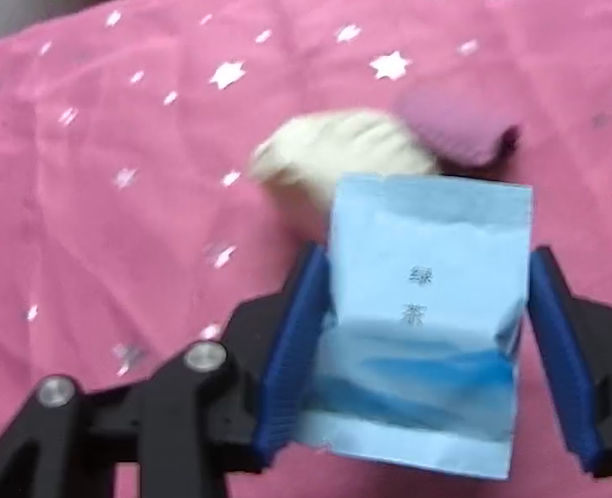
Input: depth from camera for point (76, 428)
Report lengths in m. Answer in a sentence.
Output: Looking through the camera, point (76, 428) is about 0.073 metres away.
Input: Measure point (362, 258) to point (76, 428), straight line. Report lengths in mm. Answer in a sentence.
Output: A string stretched from point (362, 258) to point (76, 428) would measure 75 millimetres.
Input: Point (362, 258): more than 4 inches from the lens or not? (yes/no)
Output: Yes
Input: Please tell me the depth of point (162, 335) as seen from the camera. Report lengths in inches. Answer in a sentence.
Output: In camera coordinates, point (162, 335) has a depth of 7.0 inches.
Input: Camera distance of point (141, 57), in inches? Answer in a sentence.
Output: The camera sees point (141, 57) at a depth of 9.9 inches.
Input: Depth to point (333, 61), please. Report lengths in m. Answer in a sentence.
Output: In this image, the depth of point (333, 61) is roughly 0.231 metres.
